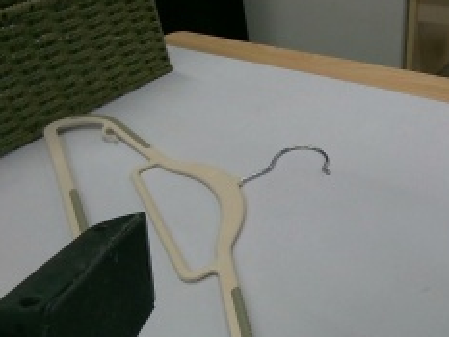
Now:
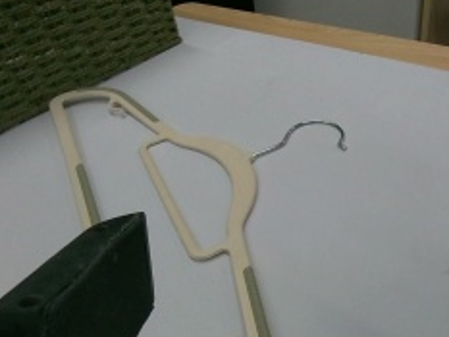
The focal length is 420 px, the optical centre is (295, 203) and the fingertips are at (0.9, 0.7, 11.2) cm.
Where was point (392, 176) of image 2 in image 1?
[374, 199]
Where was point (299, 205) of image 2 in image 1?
[285, 227]
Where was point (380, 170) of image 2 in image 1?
[363, 193]
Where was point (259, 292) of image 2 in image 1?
[246, 311]
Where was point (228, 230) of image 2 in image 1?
[217, 251]
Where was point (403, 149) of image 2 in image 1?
[384, 173]
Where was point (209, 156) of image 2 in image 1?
[199, 181]
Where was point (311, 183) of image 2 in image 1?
[296, 206]
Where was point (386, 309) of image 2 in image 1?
[370, 324]
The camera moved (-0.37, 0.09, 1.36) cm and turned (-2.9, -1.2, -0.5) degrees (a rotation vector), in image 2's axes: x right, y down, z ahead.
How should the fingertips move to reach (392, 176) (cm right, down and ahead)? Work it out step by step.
Match in image 1: (374, 199)
Lens distortion: small, but the point shifts too little to triangulate reliably
Depth by eye ≈ 29.8 cm
Right of the camera = (x - centre x) * depth / focal length = (392 - 295) * 29.8 / 420 = 6.9 cm
Down from the camera = (y - centre y) * depth / focal length = (176 - 203) * 29.8 / 420 = -1.9 cm
From the fingertips = (right, down, depth) - fingertips = (6.9, -1.9, 29.8) - (0.9, 0.7, 11.2) = (6.0, -2.6, 18.6) cm
Between the fingers? no
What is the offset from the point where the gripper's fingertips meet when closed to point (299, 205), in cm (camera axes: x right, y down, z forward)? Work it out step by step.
Match in image 1: (285, 227)
Lens distortion: small
Without the rotation = (285, 227) rotated by (2.9, 1.2, 0.5) degrees = (294, 206)
Disparity in x = 294 - 299 = -5 px, too small to triangulate
Depth by eye ≈ 28.8 cm
Right of the camera = (x - centre x) * depth / focal length = (299 - 295) * 28.8 / 420 = 0.3 cm
Down from the camera = (y - centre y) * depth / focal length = (205 - 203) * 28.8 / 420 = 0.1 cm
From the fingertips = (right, down, depth) - fingertips = (0.3, 0.1, 28.8) - (0.9, 0.7, 11.2) = (-0.6, -0.6, 17.6) cm
Between the fingers? no
